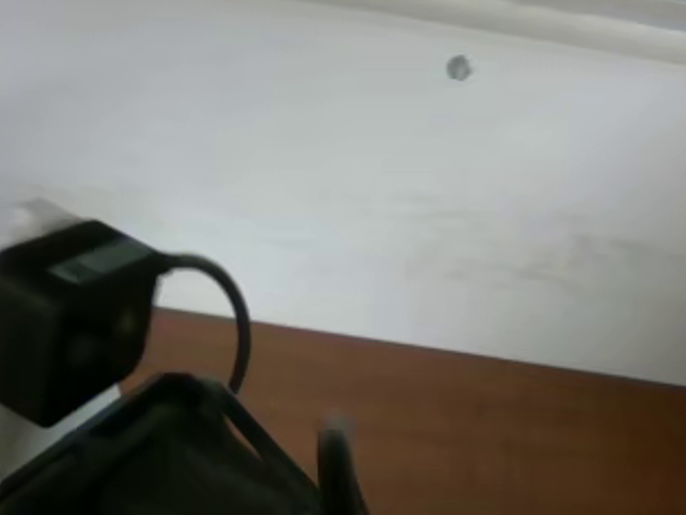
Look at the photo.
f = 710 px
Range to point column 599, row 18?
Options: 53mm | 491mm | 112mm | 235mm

491mm

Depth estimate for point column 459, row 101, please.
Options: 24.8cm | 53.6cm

53.6cm

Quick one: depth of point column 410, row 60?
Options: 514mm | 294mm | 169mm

514mm

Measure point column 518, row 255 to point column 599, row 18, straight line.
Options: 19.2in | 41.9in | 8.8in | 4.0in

8.8in

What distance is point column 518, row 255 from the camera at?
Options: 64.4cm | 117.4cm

64.4cm

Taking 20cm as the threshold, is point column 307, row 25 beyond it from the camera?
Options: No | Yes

Yes

